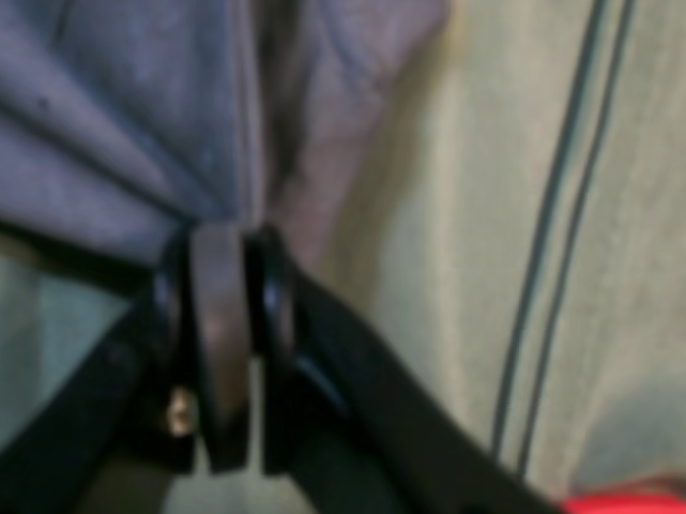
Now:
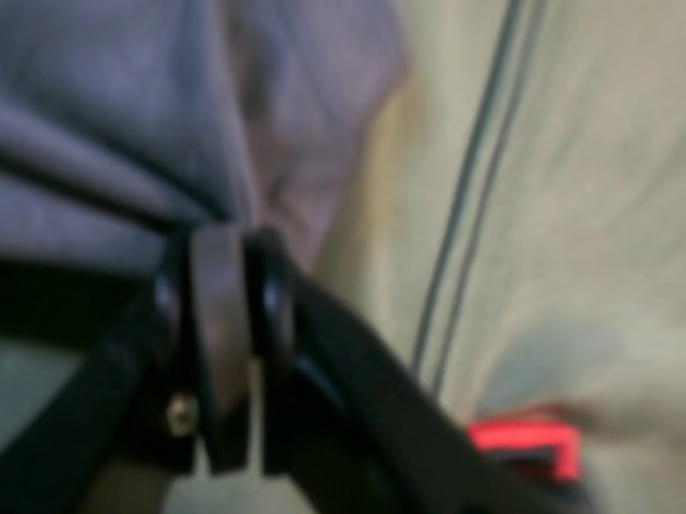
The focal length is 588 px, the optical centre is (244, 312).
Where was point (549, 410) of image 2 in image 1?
[662, 484]
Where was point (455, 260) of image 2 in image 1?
[540, 312]
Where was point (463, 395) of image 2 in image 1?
[556, 467]
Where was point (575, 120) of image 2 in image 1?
[676, 145]
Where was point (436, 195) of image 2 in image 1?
[515, 238]
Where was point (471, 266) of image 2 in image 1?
[559, 318]
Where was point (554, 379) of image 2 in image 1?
[668, 448]
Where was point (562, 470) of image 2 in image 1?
out of view
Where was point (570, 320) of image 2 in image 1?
[681, 377]
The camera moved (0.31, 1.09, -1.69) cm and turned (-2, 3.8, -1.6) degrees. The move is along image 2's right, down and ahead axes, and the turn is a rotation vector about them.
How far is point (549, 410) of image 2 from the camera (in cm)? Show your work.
Same point in image 1: (662, 484)
Lens distortion: small
Without the rotation = (662, 484) rotated by (2, -3.8, 1.6) degrees = (598, 466)
Disparity in y = 466 - 410 = 56 px
Pixels from centre = 466 - 312 = 154 px
Depth = (focal length * move down - pixels from centre * move ahead) / disparity = (588 * 1.09 - 154 * (-1.69)) / 56 = (640.92 - (-260.26)) / 56 = 901.18 / 56 = 16.1 cm
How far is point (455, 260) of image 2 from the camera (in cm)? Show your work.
Same point in image 1: (540, 312)
Lens distortion: small
Without the rotation = (540, 312) rotated by (2, -3.8, 1.6) degrees = (493, 299)
Disparity in y = 299 - 260 = 39 px
Pixels from centre = 299 - 312 = -13 px
Depth = (focal length * move down - pixels from centre * move ahead) / disparity = (588 * 1.09 - (-13) * (-1.69)) / 39 = (640.92 - 21.97) / 39 = 618.95 / 39 = 15.9 cm
